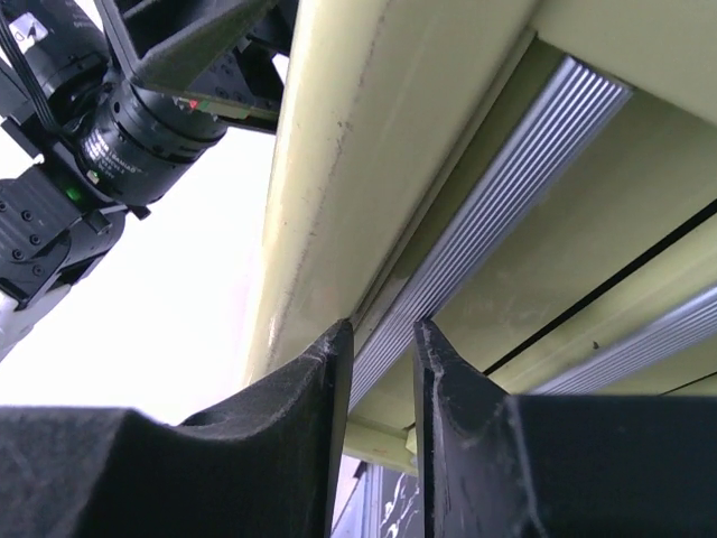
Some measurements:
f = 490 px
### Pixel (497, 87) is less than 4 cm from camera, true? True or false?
false

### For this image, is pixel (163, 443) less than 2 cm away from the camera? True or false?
false

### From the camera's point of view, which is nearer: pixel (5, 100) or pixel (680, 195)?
pixel (680, 195)

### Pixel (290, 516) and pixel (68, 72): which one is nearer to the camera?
pixel (290, 516)

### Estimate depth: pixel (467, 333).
around 17.6 cm

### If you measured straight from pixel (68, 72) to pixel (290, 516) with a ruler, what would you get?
around 28.8 cm

